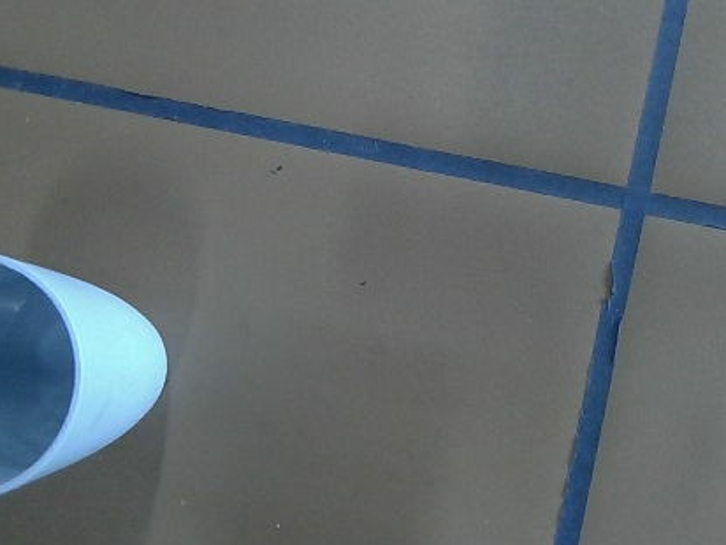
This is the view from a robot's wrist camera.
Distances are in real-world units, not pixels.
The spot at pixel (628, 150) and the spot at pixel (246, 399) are 8 inches apart.
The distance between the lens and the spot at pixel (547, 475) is 13 inches.
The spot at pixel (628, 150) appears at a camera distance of 14 inches.
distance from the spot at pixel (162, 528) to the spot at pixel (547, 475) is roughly 7 inches
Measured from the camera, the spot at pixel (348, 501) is 14 inches away.
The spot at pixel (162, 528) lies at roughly 14 inches from the camera.
